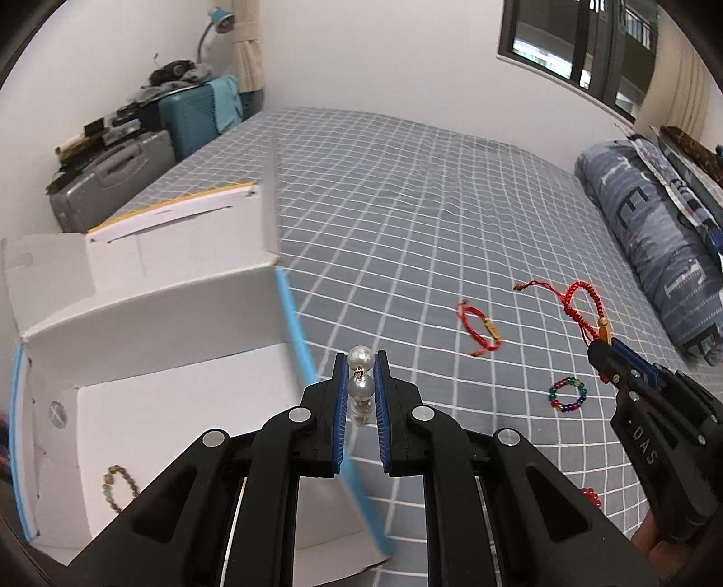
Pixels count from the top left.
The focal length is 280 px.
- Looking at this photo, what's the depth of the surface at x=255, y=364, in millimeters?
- 288mm
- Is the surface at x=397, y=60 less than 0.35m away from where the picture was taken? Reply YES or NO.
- NO
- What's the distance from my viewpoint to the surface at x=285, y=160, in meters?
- 0.710m
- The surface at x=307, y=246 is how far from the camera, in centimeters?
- 44.7cm
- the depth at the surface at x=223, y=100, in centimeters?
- 79.5cm
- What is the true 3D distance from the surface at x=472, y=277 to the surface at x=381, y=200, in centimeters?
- 27.3cm
